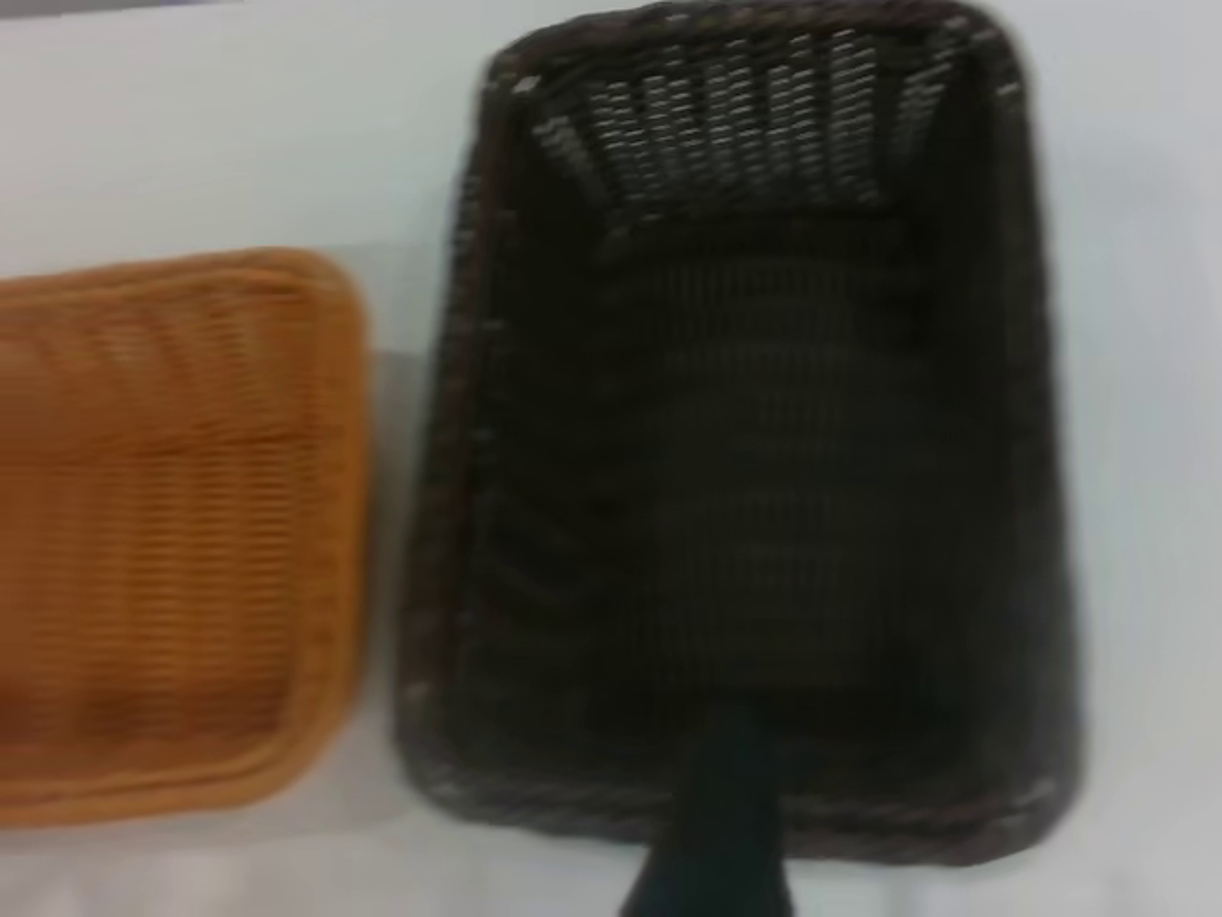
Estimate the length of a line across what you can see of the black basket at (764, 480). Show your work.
Physical span ≈ 19.6 cm
Edges: (424, 458), (1060, 458)
Span in pixels = 1060 - 424 = 636 px
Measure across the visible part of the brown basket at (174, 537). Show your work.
Physical span ≈ 20.1 cm
Edges: (186, 258), (186, 810)
Span in pixels = 810 - 258 = 552 px
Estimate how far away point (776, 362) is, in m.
0.464
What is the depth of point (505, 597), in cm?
39.3
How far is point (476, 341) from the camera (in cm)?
40.1
